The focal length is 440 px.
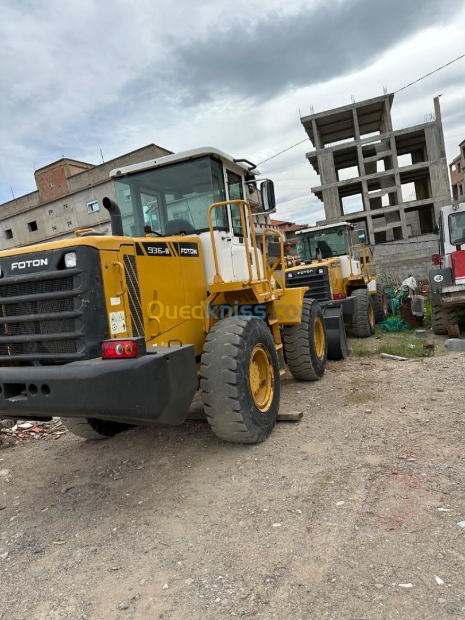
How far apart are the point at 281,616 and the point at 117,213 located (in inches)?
124

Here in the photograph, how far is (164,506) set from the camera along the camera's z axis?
3398 millimetres

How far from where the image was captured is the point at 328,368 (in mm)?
7250

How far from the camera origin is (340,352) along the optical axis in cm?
774

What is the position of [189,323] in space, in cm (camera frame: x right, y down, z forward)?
(-43, 13, 436)

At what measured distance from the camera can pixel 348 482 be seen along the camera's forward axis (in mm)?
3330

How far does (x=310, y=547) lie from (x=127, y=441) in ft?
9.07

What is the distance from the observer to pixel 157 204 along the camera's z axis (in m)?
4.80

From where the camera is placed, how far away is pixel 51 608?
242cm

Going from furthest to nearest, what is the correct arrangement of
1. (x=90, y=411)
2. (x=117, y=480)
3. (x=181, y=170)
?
(x=181, y=170), (x=117, y=480), (x=90, y=411)

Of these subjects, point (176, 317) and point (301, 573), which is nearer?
point (301, 573)

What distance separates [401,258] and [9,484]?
20.0 metres

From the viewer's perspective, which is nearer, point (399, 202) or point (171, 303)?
point (171, 303)

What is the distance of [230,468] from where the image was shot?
12.6 feet

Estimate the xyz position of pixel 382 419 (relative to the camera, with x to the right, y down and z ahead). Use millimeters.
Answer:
(1574, 1147, 4578)

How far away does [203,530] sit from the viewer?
9.85ft

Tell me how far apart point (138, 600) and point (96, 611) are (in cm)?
22

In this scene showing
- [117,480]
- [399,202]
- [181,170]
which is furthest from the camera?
[399,202]

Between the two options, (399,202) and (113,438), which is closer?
(113,438)

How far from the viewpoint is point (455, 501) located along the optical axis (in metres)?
2.86

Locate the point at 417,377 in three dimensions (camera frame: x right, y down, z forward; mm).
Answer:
(2521, 919, 5945)

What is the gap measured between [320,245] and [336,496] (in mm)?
8980

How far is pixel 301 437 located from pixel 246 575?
2.02 metres
